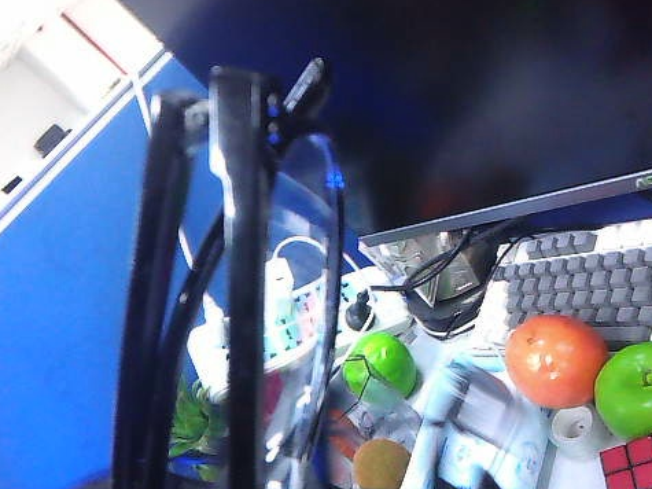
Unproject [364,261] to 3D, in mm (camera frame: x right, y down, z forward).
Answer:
(56, 25, 912)

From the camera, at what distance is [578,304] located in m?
0.567

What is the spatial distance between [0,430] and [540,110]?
606 mm

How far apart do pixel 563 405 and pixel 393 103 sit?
274 mm

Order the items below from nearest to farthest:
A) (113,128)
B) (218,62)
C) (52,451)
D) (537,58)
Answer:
(537,58) → (218,62) → (52,451) → (113,128)

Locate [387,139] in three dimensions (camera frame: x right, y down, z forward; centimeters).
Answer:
(5.0, -8.6, 50.6)

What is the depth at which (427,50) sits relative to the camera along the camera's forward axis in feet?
1.349

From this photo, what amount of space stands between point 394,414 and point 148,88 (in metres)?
0.494

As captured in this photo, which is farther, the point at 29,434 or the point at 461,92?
the point at 29,434

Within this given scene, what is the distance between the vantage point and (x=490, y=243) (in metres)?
0.707

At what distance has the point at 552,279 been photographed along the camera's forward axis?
0.611 meters

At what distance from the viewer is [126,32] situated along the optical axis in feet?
23.153

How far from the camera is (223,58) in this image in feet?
1.732

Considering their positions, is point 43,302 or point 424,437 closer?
point 424,437

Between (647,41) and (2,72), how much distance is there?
23.798 feet

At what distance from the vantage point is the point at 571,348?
48.6 cm

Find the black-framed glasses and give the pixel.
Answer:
[239, 322]

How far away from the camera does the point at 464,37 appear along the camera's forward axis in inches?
15.33
